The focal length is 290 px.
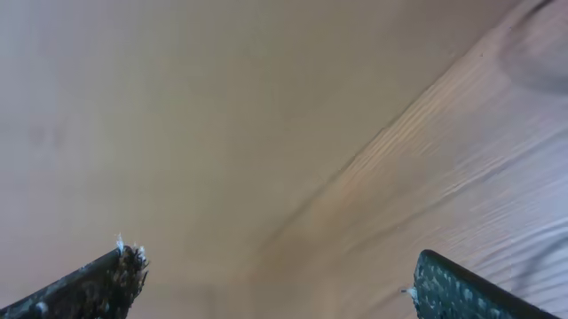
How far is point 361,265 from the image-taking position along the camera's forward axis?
53.9 centimetres

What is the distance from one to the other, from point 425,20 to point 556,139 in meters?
0.208

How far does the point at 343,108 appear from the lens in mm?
483

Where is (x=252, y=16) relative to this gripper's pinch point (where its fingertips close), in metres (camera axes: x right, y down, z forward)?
(-0.034, -0.200, 0.239)

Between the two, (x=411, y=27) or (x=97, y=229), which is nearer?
(x=411, y=27)

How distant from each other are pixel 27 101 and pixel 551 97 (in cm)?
64.7

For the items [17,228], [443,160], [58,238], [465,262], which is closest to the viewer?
[465,262]

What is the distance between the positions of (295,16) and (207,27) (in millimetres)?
106

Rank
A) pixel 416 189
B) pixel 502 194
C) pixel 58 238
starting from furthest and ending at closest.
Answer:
1. pixel 58 238
2. pixel 416 189
3. pixel 502 194

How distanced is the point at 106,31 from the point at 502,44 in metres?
0.498

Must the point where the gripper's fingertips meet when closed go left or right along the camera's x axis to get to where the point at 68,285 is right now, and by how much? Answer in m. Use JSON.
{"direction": "left", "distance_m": 0.050}

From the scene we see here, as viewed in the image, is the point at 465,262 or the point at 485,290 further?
the point at 465,262

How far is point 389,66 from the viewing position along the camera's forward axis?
42.8cm

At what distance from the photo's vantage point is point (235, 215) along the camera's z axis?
72.9cm

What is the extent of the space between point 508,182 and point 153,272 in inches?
39.16

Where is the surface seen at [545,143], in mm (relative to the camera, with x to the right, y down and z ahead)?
(306, -17, 330)

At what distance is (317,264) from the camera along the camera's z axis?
2.140 ft

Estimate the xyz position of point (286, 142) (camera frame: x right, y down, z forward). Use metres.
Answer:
(0.009, -0.029, 0.529)

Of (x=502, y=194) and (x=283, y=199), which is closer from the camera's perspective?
(x=502, y=194)

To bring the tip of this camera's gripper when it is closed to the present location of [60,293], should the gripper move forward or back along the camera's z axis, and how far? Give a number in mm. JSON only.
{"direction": "back", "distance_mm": 31}

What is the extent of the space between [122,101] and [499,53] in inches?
20.45

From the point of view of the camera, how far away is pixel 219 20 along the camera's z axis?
0.331 metres

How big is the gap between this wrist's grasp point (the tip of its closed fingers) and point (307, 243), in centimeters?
62.6

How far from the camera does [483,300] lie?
6.5cm

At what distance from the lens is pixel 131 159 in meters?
0.495

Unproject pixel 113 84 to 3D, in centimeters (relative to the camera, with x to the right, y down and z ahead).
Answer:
(-22.1, -9.7, 37.5)

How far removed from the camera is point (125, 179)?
0.536m
